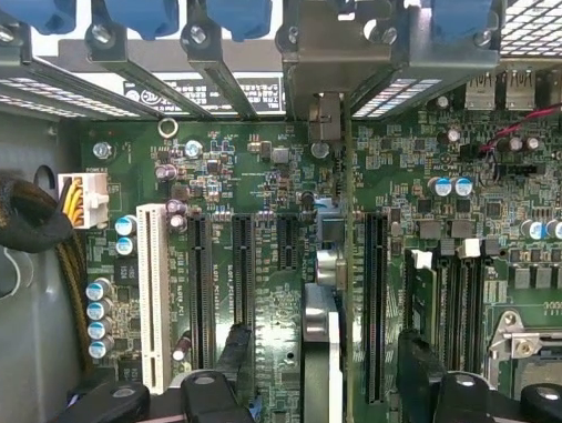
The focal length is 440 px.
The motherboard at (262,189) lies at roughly 20.5 centimetres from the camera.
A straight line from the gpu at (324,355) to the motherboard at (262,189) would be 9.4 centimetres long.
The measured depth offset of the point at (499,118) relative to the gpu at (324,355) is 6.6 centimetres.
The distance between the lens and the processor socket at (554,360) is 20.7 centimetres.
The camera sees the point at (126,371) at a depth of 21.0 centimetres.
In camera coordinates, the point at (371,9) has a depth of 8.9 centimetres.
